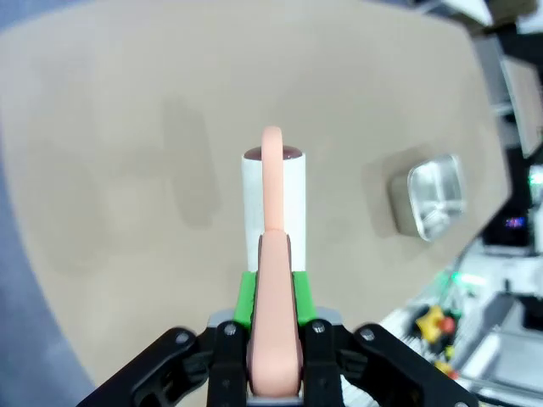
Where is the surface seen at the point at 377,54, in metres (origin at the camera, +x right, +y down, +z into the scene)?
(0.206, -0.295, 0.518)

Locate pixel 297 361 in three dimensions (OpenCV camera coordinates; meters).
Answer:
(0.009, 0.050, 0.091)

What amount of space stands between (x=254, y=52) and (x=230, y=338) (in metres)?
0.39

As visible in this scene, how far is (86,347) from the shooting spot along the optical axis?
0.28 meters

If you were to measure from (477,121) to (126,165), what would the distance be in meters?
0.87

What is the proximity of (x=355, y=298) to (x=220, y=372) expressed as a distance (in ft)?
1.36

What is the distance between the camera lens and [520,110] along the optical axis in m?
1.31

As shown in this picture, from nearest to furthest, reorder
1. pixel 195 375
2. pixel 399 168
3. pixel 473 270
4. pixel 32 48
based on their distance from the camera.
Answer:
1. pixel 195 375
2. pixel 32 48
3. pixel 399 168
4. pixel 473 270

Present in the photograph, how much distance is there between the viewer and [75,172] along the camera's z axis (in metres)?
0.29

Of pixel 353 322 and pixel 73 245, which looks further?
pixel 353 322

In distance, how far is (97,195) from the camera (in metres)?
0.30

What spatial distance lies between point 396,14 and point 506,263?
77.2 centimetres

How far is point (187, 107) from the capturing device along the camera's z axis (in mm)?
350

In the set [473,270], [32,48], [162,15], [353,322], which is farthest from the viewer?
[473,270]

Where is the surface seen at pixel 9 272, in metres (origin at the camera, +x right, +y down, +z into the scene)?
(-0.794, 0.196, 0.680)

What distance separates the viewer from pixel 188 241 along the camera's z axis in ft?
1.14

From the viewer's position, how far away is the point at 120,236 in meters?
0.31

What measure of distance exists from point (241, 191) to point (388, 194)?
268mm

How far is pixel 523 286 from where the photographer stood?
2.218ft

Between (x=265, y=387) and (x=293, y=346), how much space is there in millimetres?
17

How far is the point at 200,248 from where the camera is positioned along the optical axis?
0.35 meters

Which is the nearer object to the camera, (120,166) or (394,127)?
(120,166)
